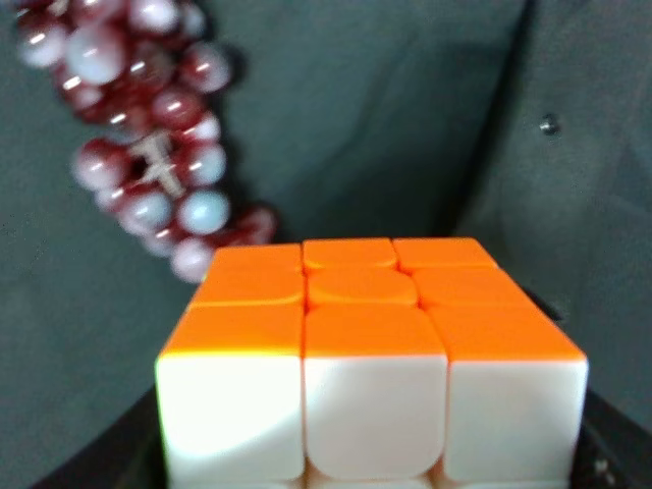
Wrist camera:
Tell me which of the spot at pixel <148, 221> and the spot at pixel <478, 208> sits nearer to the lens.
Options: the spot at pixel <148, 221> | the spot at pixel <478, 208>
the spot at pixel <148, 221>
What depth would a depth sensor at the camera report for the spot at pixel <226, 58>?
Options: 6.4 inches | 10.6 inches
10.6 inches
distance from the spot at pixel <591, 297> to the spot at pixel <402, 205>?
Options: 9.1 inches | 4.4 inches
4.4 inches
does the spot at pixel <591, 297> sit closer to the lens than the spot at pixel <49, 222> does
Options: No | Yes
No
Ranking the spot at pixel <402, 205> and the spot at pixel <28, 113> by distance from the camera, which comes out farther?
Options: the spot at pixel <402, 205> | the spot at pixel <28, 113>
the spot at pixel <402, 205>
